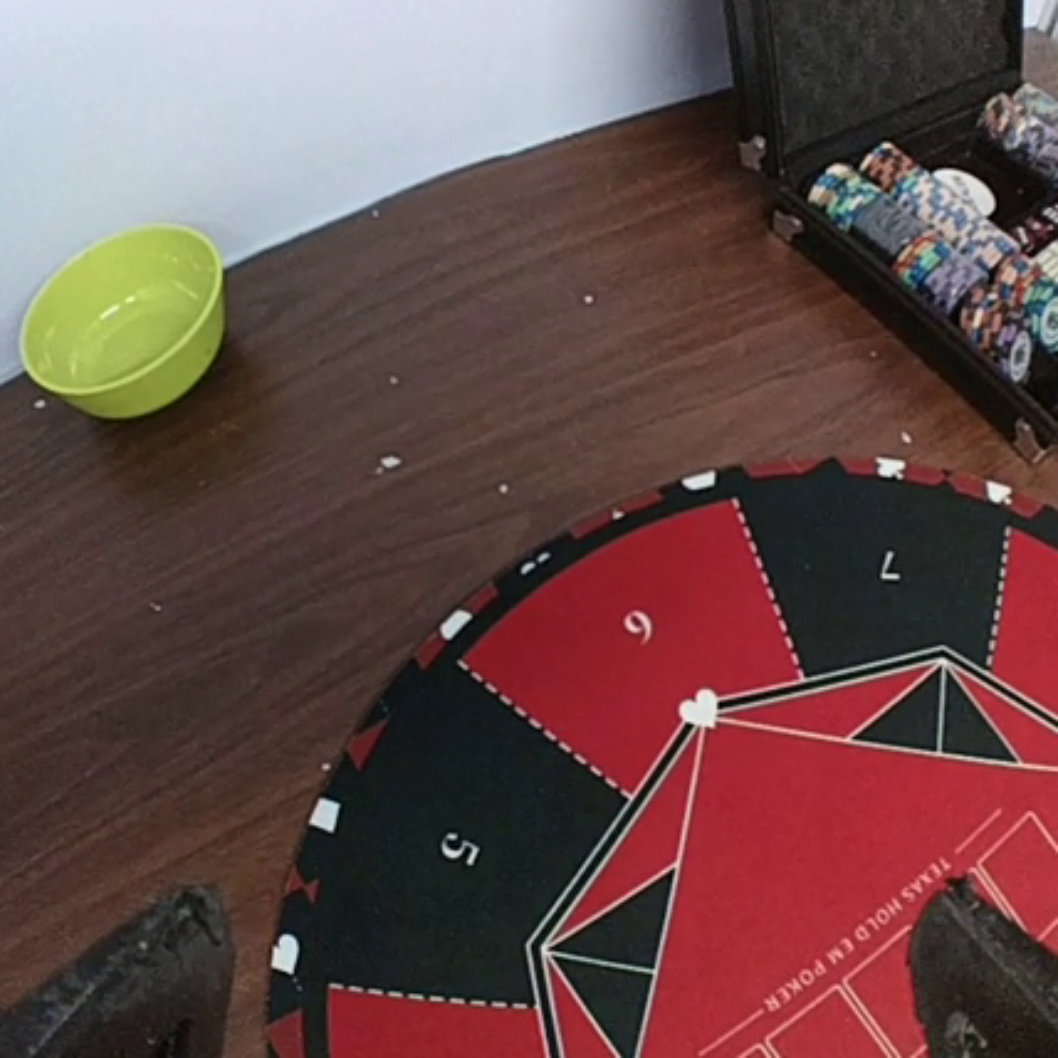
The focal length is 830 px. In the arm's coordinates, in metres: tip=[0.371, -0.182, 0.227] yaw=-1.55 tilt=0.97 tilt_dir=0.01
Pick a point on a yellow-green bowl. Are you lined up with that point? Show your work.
Yellow-green bowl: pixel (124, 327)
Where the gripper would land if lowered vertically: (570, 956)
Gap right in the picture: about -0.241 m
Gap up in the picture: about 0.288 m
Picture right, in the arm's axes = (cos(yaw), sin(yaw)) = (cos(-1.55), sin(-1.55)) = (0.021, -1.000)
Picture up, in the arm's axes = (-sin(yaw), cos(yaw)) = (1.000, 0.021)
Move = gap right * picture right + gap up * picture up = -0.241 * (0.021, -1.000) + 0.288 * (1.000, 0.021) = (0.283, 0.247) m
Goal = tip + move = (0.371, -0.182) + (0.283, 0.247) = (0.654, 0.065) m
Length of the move = sqrt(0.283^2 + 0.247^2) = 0.376 m
Lined up (within 0.02 m)? 0.376 >= 0.02, so no
